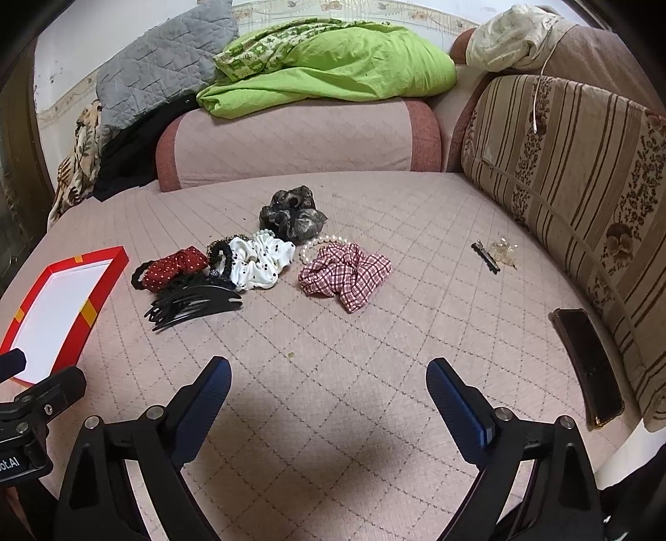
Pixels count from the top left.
**Does the white scrunchie near (260, 260) measure less than 1 inch from side to side?**
No

